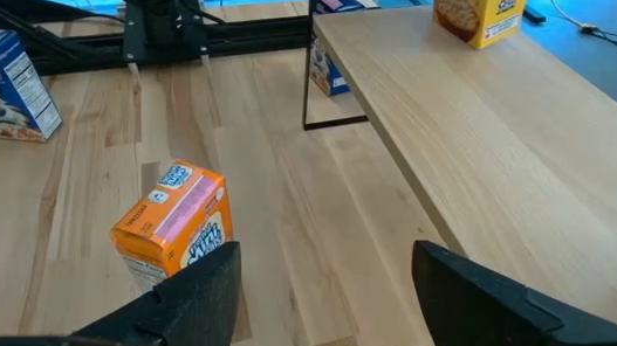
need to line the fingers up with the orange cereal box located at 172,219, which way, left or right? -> Hmm, left.
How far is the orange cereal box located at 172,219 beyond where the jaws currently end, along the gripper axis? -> About 12.1 cm, forward only.
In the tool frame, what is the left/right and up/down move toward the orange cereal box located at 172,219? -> Move the gripper 8.8 cm left and 4.5 cm down.
